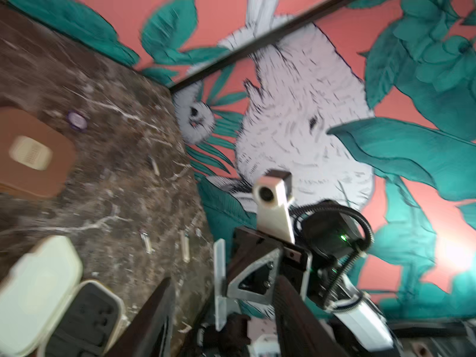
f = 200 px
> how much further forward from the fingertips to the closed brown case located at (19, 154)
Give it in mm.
195
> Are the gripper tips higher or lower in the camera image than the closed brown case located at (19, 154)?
lower
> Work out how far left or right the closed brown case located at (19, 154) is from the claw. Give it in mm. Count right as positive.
-280
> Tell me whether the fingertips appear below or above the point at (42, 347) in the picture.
above
